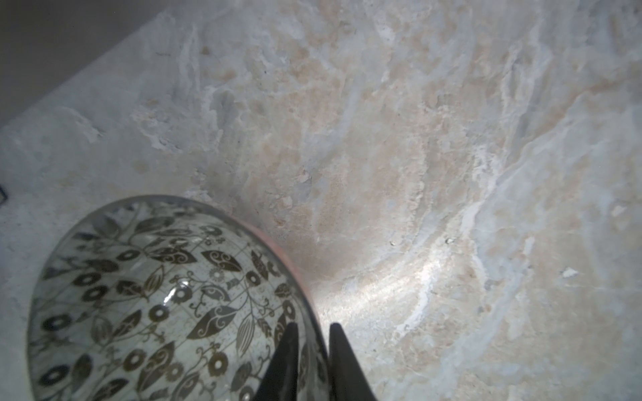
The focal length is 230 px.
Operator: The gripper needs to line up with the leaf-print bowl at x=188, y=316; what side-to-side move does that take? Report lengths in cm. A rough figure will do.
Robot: 7 cm left
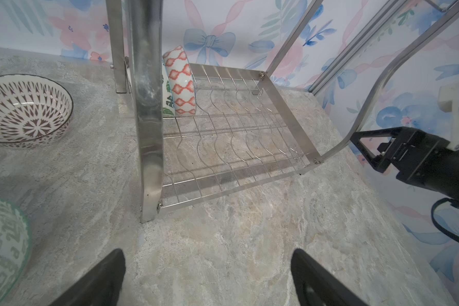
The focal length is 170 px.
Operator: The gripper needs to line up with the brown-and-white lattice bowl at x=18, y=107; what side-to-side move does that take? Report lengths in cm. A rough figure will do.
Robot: 29 cm left
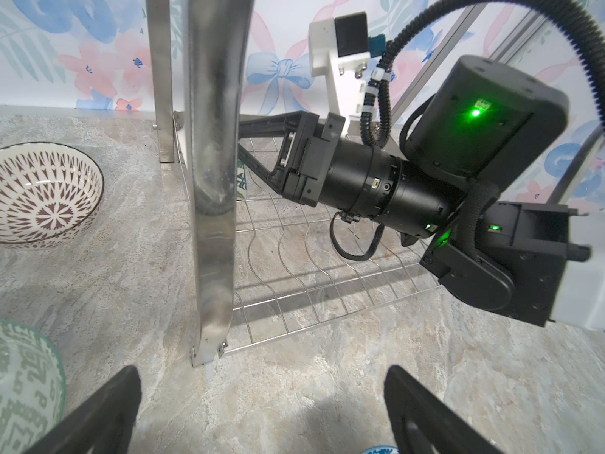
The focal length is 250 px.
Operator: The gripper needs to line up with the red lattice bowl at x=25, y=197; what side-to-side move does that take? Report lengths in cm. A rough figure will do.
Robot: 25 cm left
